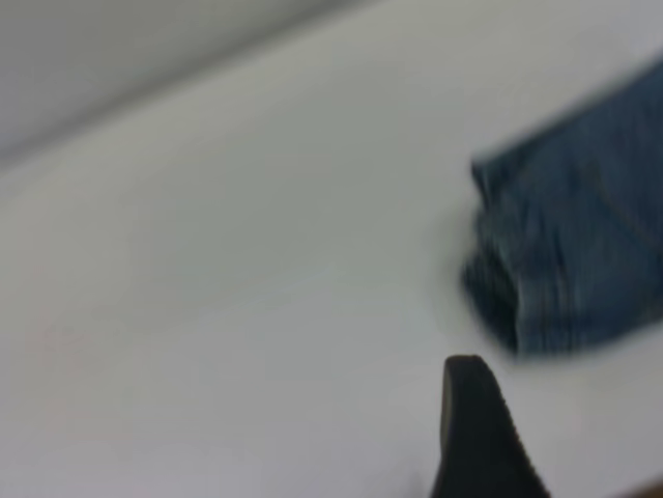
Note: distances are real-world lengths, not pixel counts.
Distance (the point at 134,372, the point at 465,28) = 46 cm.
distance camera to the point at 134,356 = 57 cm.
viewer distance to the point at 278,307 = 55 cm.
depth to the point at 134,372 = 56 cm.
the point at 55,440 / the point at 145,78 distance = 37 cm.
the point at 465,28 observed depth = 65 cm.
